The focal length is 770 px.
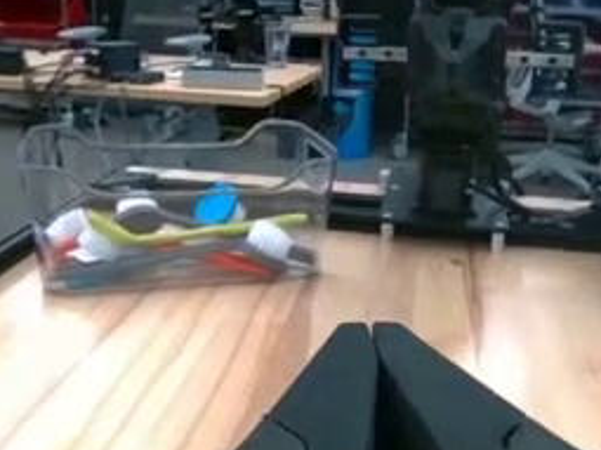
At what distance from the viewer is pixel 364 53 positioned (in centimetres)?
443.5

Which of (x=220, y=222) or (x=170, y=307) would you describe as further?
(x=220, y=222)

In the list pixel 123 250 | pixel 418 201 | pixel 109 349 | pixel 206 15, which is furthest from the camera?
pixel 206 15

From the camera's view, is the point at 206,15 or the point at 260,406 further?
the point at 206,15

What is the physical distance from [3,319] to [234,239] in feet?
0.625

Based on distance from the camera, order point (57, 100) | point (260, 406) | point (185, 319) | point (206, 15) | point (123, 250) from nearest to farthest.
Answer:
point (260, 406) < point (185, 319) < point (123, 250) < point (57, 100) < point (206, 15)

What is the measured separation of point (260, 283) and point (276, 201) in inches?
2.98

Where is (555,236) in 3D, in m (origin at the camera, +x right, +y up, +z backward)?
(0.248, -0.012, -0.741)

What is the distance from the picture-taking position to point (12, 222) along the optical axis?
324.8cm

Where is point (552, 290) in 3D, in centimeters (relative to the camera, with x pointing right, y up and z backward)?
(21.3, -5.6, -64.3)

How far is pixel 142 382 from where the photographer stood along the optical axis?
48.1cm

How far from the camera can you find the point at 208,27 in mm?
2530

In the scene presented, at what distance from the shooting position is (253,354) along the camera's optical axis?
0.519 metres

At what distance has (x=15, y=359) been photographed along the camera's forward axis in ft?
1.650

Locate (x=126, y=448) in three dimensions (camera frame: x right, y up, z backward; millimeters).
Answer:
(-95, -122, -415)

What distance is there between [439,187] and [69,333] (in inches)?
15.14

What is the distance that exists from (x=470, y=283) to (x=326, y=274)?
0.123 metres

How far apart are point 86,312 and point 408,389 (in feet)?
1.725

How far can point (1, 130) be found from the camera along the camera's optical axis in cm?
469.8

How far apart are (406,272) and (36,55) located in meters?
1.988

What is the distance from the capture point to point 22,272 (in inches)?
25.34

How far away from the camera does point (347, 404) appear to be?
7.8 centimetres

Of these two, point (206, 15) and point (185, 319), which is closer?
point (185, 319)
